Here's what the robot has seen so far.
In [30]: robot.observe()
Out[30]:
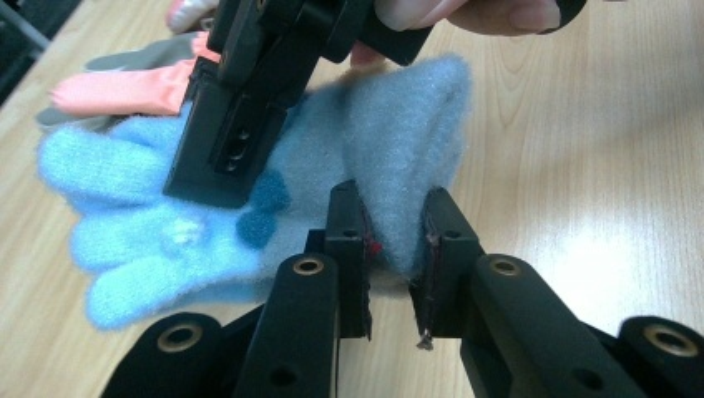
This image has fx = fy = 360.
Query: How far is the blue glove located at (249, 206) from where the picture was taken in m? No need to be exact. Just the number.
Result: 0.10
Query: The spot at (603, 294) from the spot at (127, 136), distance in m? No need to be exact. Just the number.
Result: 0.22
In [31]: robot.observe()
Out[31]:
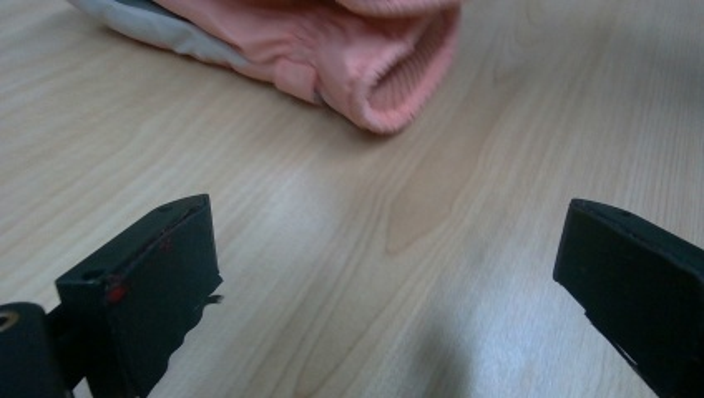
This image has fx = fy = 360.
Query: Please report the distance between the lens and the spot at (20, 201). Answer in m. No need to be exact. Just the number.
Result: 0.14
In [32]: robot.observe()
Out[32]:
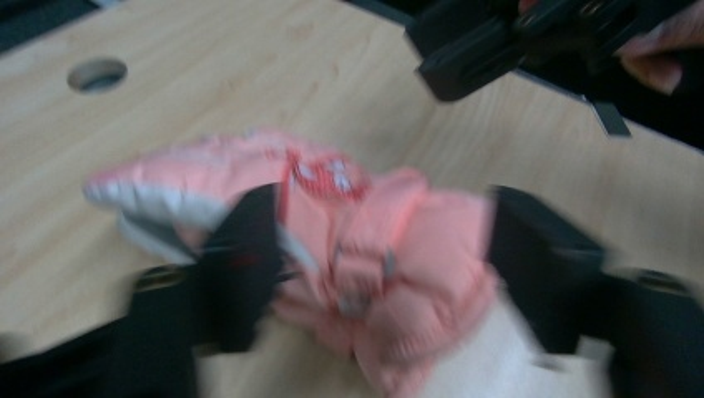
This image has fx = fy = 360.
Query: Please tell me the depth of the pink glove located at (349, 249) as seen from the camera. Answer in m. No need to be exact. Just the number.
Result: 0.15
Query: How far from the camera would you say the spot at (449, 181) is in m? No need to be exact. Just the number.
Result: 0.29
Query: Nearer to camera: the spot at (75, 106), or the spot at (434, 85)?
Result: spot at (434, 85)
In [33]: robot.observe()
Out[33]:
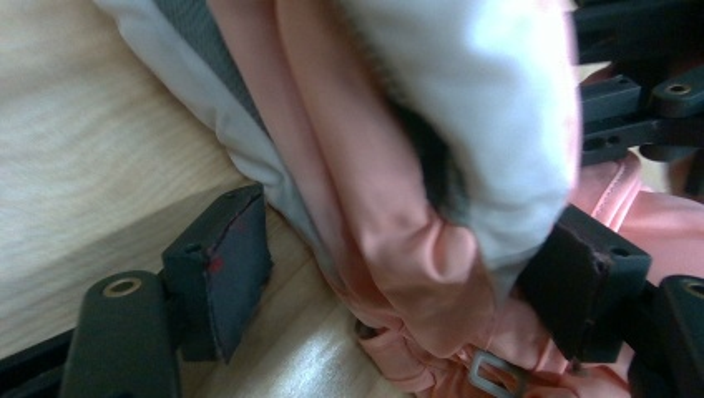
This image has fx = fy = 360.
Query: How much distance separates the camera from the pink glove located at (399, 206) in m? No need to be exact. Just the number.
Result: 0.07
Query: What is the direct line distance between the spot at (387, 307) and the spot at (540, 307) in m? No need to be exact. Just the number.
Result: 0.03
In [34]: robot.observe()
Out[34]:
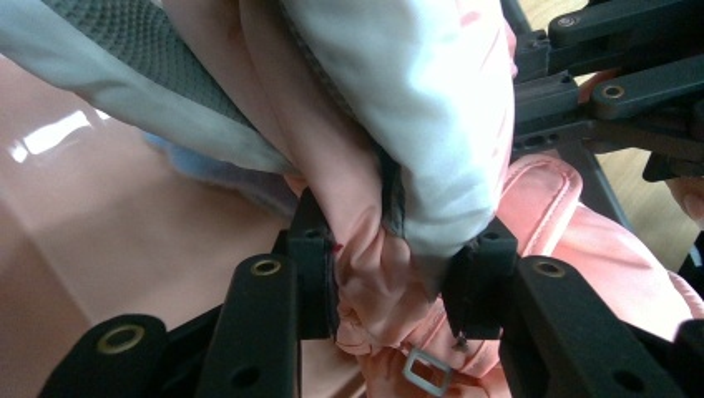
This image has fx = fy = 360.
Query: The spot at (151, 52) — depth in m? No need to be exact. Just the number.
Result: 0.08
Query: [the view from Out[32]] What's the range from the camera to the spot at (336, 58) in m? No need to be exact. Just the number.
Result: 0.36
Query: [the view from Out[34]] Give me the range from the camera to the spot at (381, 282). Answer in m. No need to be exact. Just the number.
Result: 0.09
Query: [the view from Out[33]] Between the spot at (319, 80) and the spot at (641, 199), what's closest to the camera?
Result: spot at (319, 80)
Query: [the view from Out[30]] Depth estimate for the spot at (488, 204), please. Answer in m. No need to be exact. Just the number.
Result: 0.21
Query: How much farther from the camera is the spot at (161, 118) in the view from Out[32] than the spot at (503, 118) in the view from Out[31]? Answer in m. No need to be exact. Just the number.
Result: 0.12
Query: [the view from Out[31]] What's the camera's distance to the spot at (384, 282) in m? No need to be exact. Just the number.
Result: 0.13
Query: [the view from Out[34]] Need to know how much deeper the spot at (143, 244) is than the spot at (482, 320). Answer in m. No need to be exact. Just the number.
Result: 0.06
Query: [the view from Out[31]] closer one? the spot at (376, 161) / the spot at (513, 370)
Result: spot at (513, 370)
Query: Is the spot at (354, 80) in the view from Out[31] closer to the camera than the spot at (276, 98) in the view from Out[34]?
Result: No.
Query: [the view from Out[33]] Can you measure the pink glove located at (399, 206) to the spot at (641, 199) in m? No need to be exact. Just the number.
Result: 0.08
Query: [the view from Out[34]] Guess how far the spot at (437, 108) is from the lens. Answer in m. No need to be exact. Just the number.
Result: 0.06
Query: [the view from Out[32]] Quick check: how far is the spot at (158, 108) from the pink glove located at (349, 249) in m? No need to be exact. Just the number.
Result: 0.25
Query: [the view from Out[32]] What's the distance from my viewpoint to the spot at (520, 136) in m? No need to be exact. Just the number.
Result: 0.32
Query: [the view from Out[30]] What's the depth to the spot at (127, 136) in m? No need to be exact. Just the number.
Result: 0.11
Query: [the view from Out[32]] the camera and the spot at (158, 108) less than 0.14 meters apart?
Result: No.
